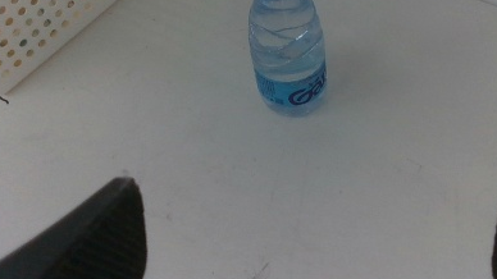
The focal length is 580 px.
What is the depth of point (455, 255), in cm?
45.5
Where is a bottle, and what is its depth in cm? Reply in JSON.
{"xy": [286, 42], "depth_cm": 46.8}
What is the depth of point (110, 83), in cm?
58.3
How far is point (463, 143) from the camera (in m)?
0.52
